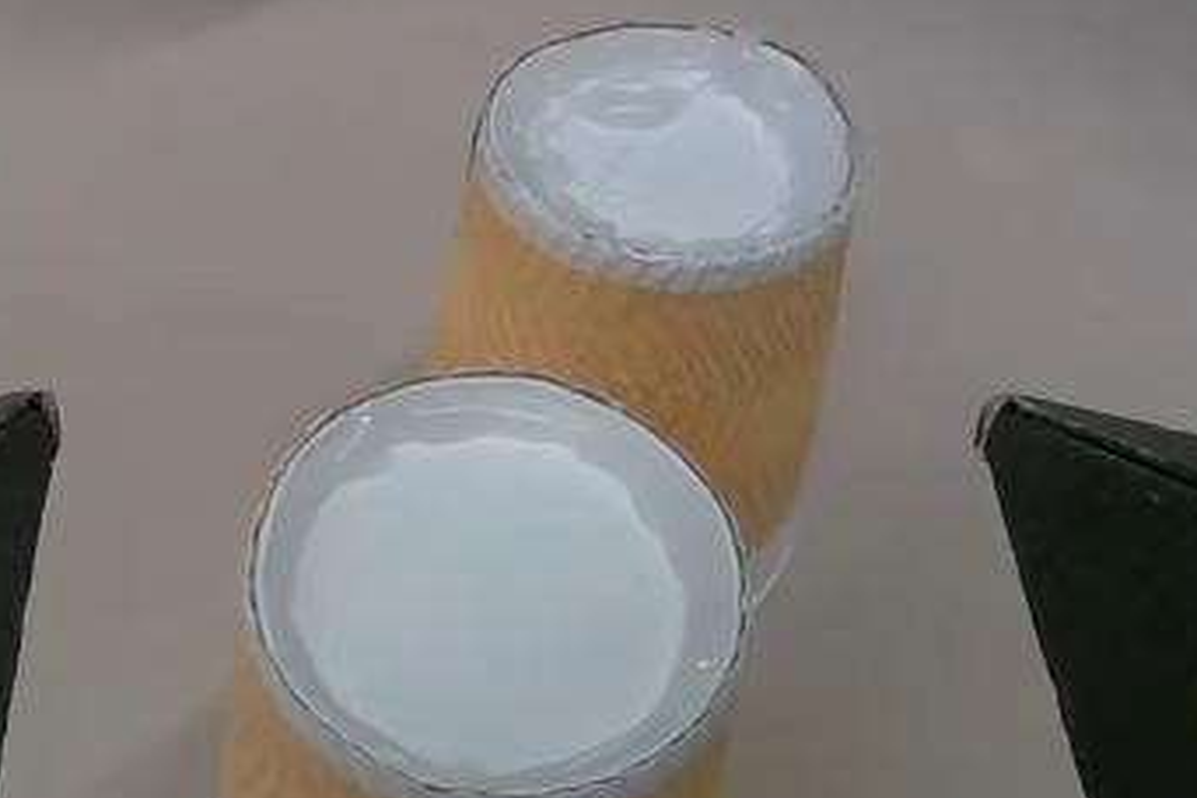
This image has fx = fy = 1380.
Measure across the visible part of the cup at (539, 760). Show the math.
Real size ≈ 5.3 cm
Opposite edges: (227, 718), (720, 785)
Size in pixels = √((720 − 227)² + (785 − 718)²) = 498 px
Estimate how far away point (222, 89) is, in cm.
32.4
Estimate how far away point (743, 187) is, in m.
0.18
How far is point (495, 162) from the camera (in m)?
0.19
